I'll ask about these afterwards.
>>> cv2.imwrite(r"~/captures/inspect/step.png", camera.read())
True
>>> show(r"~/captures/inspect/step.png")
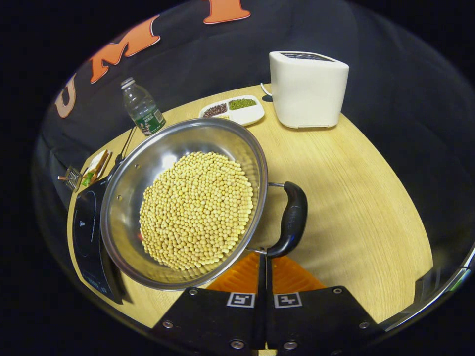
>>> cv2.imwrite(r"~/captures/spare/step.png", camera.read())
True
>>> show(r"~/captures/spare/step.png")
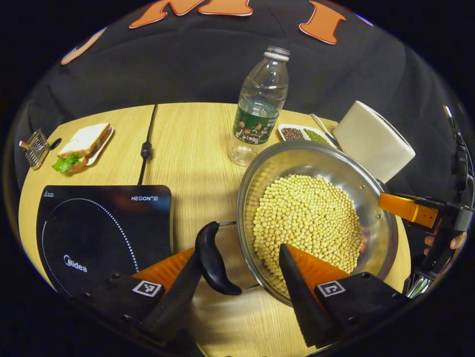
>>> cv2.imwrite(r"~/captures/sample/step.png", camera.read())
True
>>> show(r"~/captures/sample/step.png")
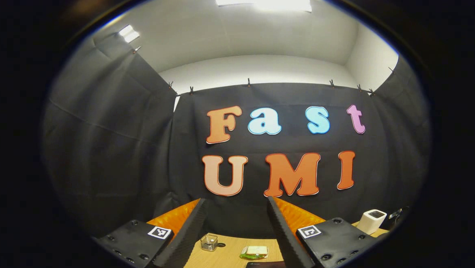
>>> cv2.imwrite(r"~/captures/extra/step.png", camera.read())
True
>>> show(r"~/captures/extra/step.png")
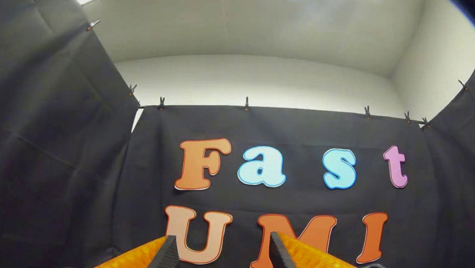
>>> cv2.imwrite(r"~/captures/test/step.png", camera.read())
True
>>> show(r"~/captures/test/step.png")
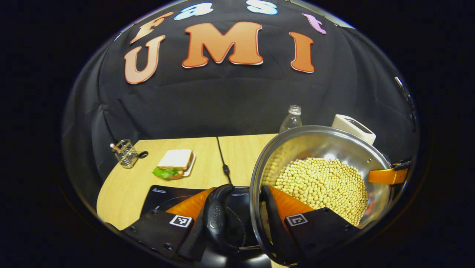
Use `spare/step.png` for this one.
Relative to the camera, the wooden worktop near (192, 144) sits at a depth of 10.7 inches.
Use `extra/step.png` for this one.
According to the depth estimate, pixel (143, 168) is 40.2 inches from the camera.
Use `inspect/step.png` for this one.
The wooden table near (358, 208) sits 6.4 inches from the camera.
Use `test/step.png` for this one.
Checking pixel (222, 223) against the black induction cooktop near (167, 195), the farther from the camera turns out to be the black induction cooktop near (167, 195).
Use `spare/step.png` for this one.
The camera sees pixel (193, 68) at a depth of 13.3 inches.
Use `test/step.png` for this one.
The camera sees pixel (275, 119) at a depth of 23.2 inches.
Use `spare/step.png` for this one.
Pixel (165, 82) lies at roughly 13.6 inches from the camera.
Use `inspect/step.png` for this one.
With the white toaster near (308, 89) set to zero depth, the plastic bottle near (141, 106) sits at 2.2 inches.
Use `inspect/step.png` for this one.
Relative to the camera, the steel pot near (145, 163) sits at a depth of 10.1 inches.
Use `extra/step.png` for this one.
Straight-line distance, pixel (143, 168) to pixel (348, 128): 49.3 inches.
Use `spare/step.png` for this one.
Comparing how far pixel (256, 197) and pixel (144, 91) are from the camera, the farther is pixel (144, 91).
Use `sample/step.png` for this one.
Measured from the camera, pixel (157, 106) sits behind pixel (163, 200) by 9.7 inches.
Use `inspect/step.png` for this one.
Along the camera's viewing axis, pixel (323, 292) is 2.1 inches out.
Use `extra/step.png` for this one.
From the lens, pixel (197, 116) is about 50.3 inches away.
